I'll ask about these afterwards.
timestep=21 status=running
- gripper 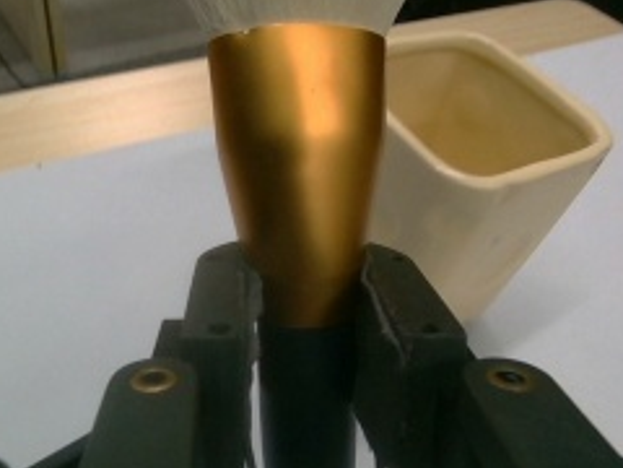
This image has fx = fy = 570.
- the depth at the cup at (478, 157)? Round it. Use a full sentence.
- The cup at (478, 157) has a depth from the camera of 26 cm.
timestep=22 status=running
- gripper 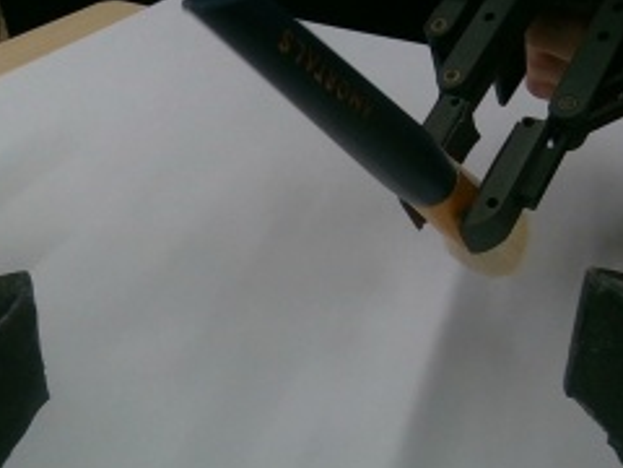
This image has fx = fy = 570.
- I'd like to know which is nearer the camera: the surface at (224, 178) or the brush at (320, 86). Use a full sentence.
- Looking at the surface at (224, 178) and the brush at (320, 86), the camera sits closer to the brush at (320, 86).
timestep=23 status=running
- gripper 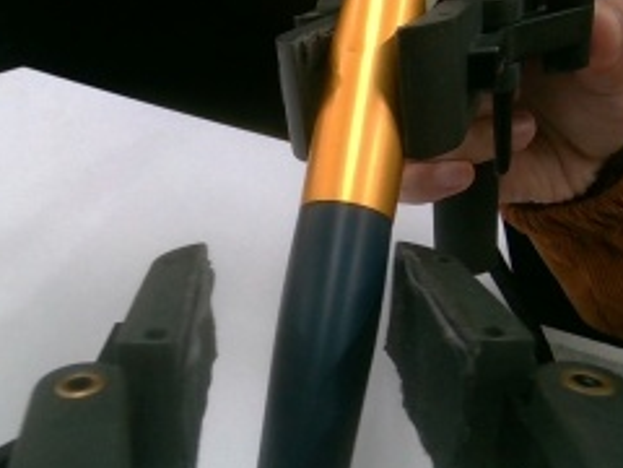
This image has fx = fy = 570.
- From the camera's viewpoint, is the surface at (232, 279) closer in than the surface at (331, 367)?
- no
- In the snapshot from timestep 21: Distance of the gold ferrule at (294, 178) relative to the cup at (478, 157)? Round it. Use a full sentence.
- The gold ferrule at (294, 178) lies at a distance from the cup at (478, 157) of about 20 cm.
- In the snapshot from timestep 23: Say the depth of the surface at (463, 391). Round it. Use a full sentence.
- The camera is separated from the surface at (463, 391) by 7 cm.
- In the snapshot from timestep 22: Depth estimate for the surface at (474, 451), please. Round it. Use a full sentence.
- The camera sees the surface at (474, 451) at a depth of 23 cm.
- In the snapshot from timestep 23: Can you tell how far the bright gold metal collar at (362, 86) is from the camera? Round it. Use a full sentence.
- The camera is separated from the bright gold metal collar at (362, 86) by 10 cm.
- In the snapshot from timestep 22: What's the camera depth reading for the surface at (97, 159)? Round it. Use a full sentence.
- The surface at (97, 159) lies at roughly 36 cm from the camera.
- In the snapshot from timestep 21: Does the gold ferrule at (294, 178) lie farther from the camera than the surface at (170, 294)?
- no
